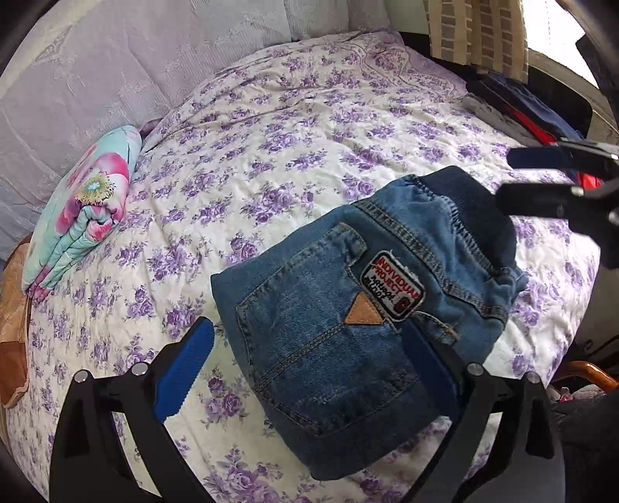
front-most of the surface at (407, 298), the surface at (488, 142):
the surface at (407, 298)
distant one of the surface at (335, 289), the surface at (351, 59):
the surface at (351, 59)
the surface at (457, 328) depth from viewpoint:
11.7 centimetres
